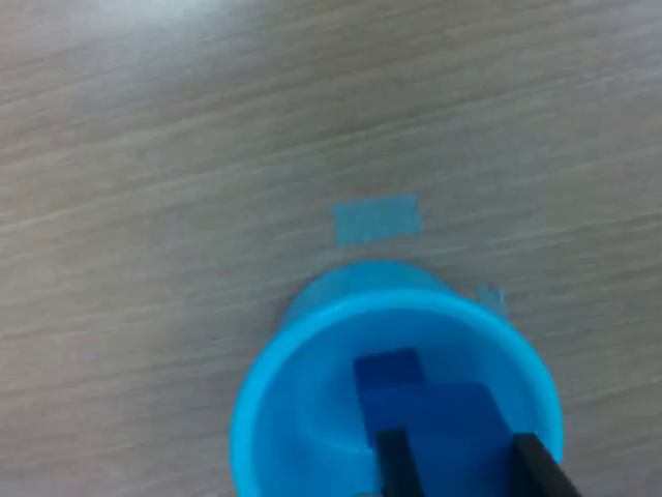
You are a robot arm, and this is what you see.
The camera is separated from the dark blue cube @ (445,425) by 15.3 cm.
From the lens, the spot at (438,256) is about 25.3 cm away.
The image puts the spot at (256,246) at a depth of 25.1 cm.
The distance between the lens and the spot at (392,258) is 25.3 cm.
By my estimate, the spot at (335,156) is 24.4 cm from the camera.
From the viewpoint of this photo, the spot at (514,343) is 18.2 cm away.
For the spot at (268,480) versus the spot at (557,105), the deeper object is the spot at (557,105).
